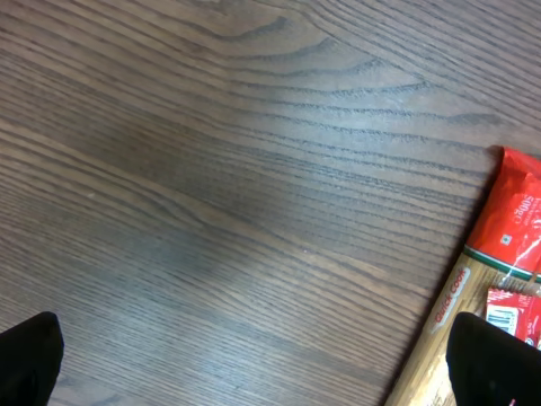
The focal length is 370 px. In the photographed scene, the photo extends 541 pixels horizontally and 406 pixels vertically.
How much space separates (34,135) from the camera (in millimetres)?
221

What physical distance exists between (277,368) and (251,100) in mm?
188

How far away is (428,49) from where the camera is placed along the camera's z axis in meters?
0.224

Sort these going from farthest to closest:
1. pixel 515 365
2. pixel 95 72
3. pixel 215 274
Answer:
pixel 215 274, pixel 95 72, pixel 515 365

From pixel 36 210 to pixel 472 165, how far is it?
28.5 centimetres

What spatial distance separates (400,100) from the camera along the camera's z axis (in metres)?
0.230

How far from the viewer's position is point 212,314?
254 mm

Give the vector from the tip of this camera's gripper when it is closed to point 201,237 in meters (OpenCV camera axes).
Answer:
(-0.040, -0.011, 0.147)

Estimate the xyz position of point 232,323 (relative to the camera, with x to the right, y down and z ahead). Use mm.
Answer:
(-27, 85, 257)

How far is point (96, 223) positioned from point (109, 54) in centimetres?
10.7

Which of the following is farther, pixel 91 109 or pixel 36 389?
pixel 91 109

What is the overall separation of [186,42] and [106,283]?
6.56 inches

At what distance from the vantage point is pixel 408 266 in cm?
25.4

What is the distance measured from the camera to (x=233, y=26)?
8.45 inches

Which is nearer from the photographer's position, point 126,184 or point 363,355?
point 126,184

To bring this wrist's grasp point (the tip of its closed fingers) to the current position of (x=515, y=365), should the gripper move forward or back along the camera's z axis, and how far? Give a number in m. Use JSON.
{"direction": "back", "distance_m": 0.026}

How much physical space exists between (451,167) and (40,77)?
263 millimetres

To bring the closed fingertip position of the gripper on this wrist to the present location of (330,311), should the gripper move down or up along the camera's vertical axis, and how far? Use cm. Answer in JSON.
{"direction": "down", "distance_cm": 4.2}

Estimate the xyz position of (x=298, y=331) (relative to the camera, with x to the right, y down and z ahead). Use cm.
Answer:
(1.9, 9.1, 26.1)

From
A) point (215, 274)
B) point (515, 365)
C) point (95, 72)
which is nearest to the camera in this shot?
point (515, 365)

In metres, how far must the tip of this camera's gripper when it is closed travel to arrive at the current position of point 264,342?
0.179

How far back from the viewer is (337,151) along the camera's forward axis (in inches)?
9.23

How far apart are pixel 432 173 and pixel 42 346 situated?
229 millimetres

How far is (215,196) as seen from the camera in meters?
0.236

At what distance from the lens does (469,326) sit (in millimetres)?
85

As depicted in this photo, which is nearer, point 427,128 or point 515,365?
point 515,365

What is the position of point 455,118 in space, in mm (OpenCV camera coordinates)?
(115, -52, 234)
